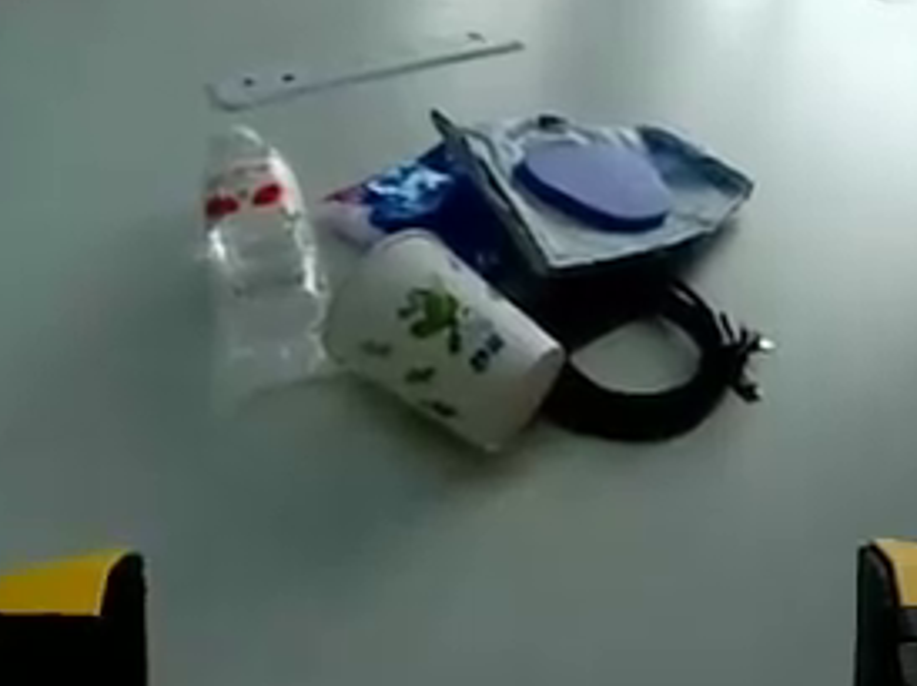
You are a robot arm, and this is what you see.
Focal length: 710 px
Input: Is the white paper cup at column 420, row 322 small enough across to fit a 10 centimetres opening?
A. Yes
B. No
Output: A
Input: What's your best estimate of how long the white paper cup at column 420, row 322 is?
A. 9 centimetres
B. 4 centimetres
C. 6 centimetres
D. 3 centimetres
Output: A
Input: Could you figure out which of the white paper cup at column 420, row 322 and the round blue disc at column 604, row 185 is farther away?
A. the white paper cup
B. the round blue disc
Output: B
